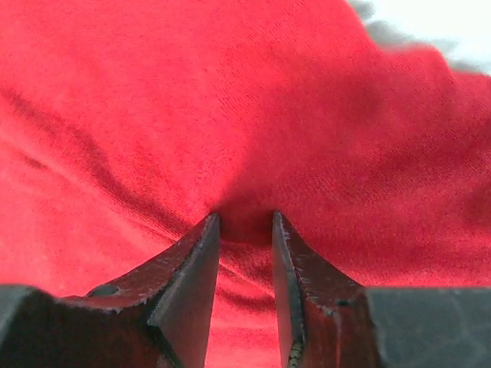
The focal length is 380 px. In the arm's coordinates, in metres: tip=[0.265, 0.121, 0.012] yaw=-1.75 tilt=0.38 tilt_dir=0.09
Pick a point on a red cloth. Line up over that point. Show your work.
Red cloth: at (134, 93)
Spot straight below the gripper: (244, 223)
Gap right in the picture ≈ -0.039 m
Gap up in the picture ≈ 0.050 m
Picture right, in the arm's axes = (cos(yaw), sin(yaw)) = (cos(-1.75), sin(-1.75)) = (-0.178, -0.984)
Picture up, in the arm's axes = (-sin(yaw), cos(yaw)) = (0.984, -0.178)
Move = gap right × picture right + gap up × picture up = -0.039 × (-0.178, -0.984) + 0.050 × (0.984, -0.178) = (0.056, 0.029) m
New position = tip + move = (0.265, 0.121) + (0.056, 0.029) = (0.321, 0.150) m
Length of the move = √(0.056² + 0.029²) = 0.063 m
Lined up before moving (within 0.02 m)? 0.063 ≥ 0.02, so no
